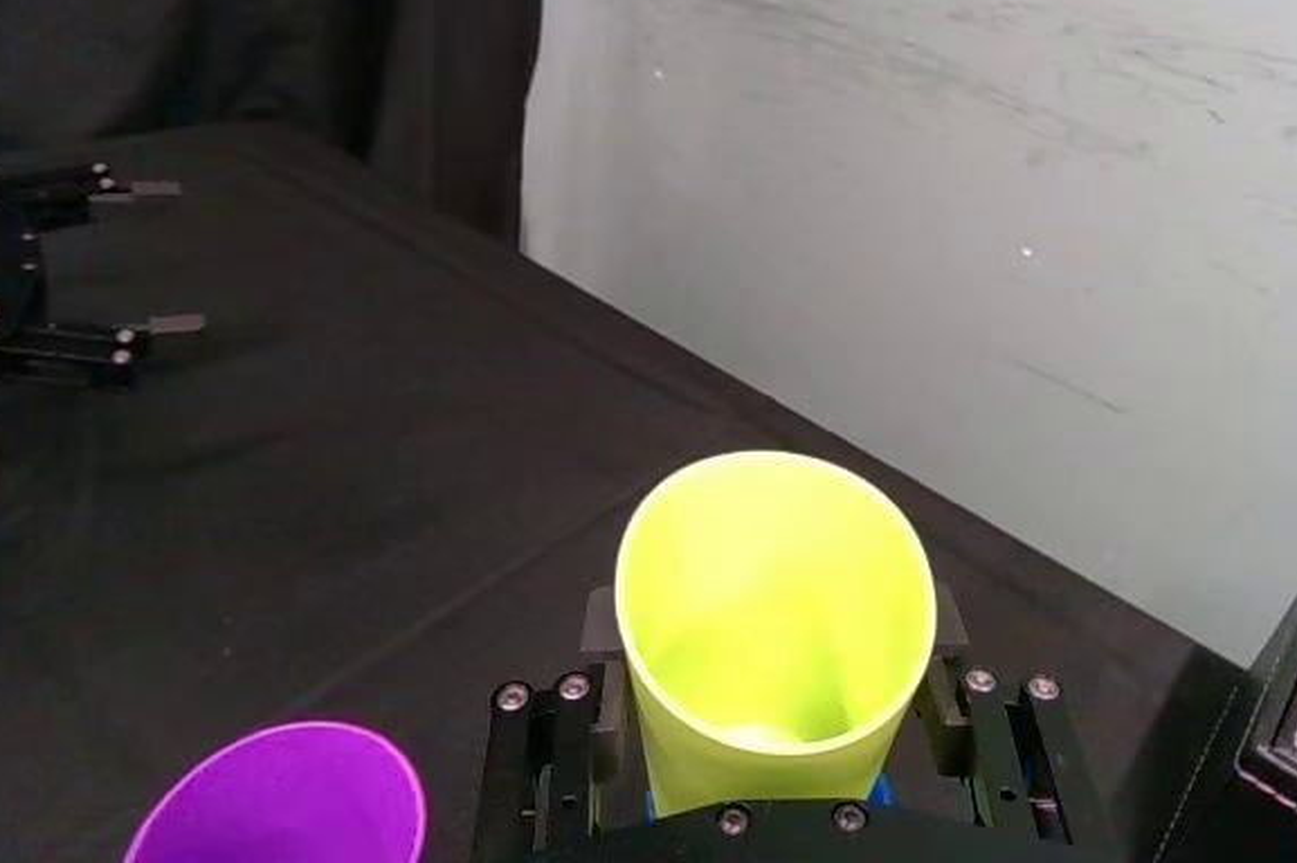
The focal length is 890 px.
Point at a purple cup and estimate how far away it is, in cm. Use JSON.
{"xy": [315, 789], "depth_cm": 23.7}
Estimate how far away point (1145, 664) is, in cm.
38.7
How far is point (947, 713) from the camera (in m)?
0.15
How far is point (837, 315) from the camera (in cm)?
80.1
